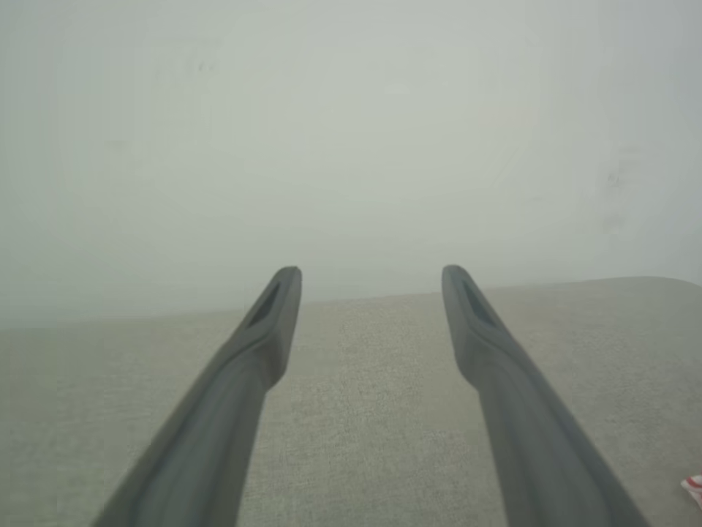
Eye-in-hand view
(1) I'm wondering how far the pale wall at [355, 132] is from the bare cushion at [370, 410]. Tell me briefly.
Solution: Straight line: 393 mm.
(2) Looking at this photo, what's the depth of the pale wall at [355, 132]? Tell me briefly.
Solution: Roughly 522 mm from the viewpoint.
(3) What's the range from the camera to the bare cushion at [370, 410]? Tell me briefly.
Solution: About 274 mm from the camera.
